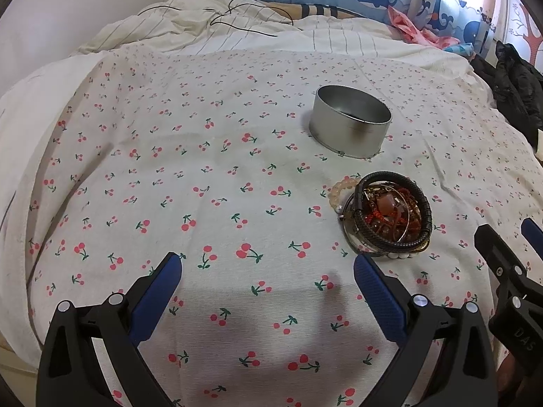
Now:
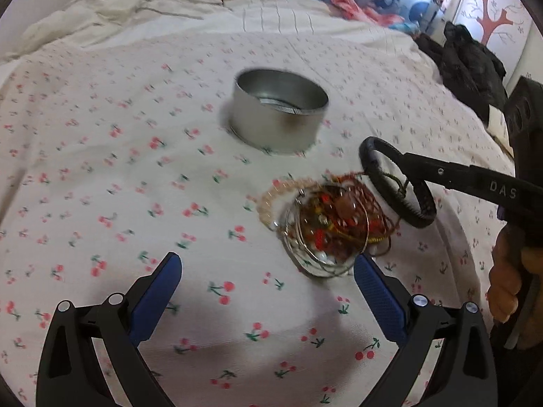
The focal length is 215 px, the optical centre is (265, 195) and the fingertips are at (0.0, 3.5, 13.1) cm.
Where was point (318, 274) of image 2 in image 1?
[371, 253]
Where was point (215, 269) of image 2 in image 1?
[294, 233]
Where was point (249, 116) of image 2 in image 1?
[328, 124]
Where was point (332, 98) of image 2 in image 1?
[394, 115]
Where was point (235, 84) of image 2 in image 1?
[314, 97]
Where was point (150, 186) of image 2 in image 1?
[241, 170]
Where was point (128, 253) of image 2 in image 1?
[220, 215]
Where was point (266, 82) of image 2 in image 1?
[340, 99]
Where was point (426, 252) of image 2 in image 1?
[466, 249]
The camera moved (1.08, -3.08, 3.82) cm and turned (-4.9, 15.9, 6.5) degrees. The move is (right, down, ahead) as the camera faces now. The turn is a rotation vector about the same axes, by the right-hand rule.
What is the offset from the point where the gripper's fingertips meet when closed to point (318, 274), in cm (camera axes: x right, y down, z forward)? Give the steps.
Match in image 1: (371, 253)
Lens distortion: large, but it has little effect on this depth
Corrected for the turn = (371, 253) rotated by (4.9, -15.9, -6.5) degrees = (307, 221)
Disparity in y = 221 - 274 = -53 px
Pixels from centre = 221 - 195 = 26 px
Depth = (focal length * move down - pixels from centre * move ahead) / disparity = (215 * (-3.08) - 26 * 3.82) / (-53) = (-662.2 - 99.32) / (-53) = -761.52 / (-53) = 14.4 cm
Right of the camera ≈ 3.8 cm
Down from the camera ≈ 5.8 cm
Offset = (right, down, depth) - fingertips = (3.8, 5.8, 14.4) - (0.0, 3.5, 13.1) = (3.8, 2.3, 1.3) cm
Between the fingers? no
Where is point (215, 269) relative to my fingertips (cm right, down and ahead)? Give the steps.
Match in image 1: (294, 233)
Lens distortion: small
Corrected for the turn = (294, 233) rotated by (4.9, -15.9, -6.5) degrees = (237, 214)
Disparity in y = 214 - 269 = -55 px
Pixels from centre = 214 - 195 = 19 px
Depth = (focal length * move down - pixels from centre * move ahead) / disparity = (215 * (-3.08) - 19 * 3.82) / (-55) = (-662.2 - 72.58) / (-55) = -734.78 / (-55) = 13.4 cm
Right of the camera ≈ -3.4 cm
Down from the camera ≈ 4.9 cm
Offset = (right, down, depth) - fingertips = (-3.4, 4.9, 13.4) - (0.0, 3.5, 13.1) = (-3.4, 1.4, 0.3) cm
Between the fingers? maybe
